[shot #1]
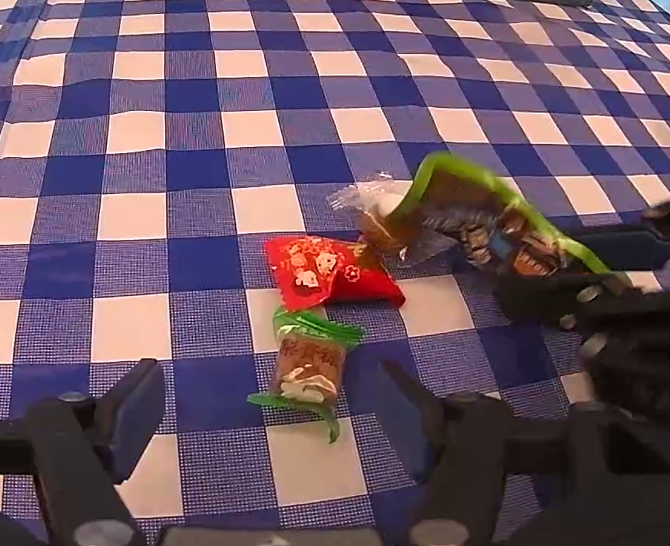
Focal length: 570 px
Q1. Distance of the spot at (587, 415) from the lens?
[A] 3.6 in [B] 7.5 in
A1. A

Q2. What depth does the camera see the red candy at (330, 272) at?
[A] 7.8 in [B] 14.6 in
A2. A

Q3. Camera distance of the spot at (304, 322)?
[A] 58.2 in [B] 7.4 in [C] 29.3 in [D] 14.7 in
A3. B

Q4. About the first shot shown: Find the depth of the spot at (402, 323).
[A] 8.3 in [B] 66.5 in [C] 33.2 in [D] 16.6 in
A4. A

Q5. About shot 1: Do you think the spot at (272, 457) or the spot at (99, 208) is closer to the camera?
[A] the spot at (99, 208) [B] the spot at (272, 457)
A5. B

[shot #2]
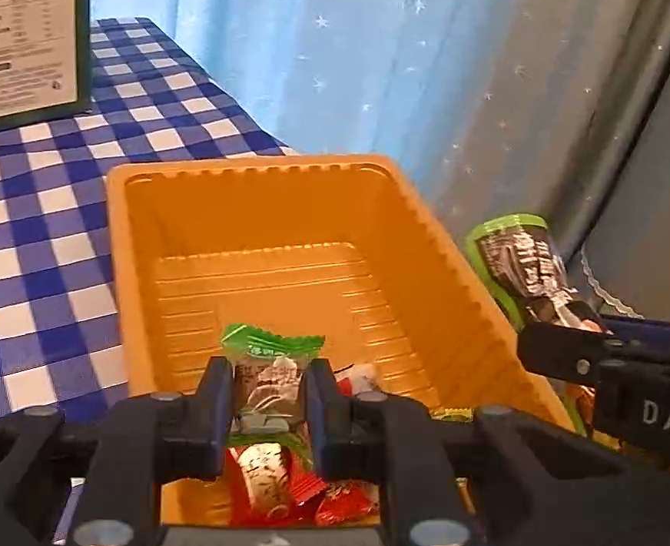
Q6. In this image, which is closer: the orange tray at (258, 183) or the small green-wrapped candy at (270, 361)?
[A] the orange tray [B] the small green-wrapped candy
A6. B

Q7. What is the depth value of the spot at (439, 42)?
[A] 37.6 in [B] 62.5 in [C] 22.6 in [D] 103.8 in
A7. A

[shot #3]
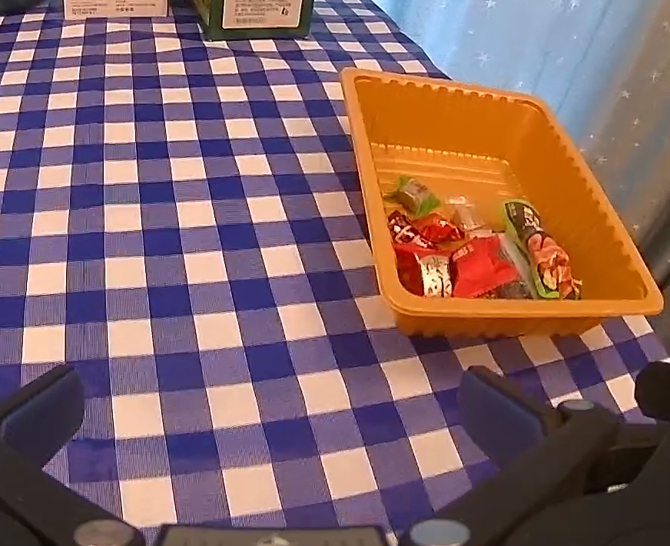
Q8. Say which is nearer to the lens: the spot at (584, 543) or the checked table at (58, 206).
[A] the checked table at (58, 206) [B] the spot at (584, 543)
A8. B

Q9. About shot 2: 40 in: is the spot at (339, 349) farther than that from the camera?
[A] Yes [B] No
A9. B

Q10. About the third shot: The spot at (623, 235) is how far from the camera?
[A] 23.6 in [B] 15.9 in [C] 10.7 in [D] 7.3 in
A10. B

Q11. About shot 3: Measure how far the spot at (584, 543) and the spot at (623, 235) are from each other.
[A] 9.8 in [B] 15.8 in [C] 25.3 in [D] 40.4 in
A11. B

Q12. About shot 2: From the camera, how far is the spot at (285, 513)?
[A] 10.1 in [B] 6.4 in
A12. A

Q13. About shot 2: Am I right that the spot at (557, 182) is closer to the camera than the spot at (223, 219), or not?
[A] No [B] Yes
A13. A

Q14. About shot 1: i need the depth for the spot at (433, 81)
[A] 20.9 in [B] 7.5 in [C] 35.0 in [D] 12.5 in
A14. D

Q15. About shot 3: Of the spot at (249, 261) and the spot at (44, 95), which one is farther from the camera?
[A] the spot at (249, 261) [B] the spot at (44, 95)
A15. B

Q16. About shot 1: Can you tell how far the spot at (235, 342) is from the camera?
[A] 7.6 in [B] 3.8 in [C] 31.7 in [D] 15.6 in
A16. A

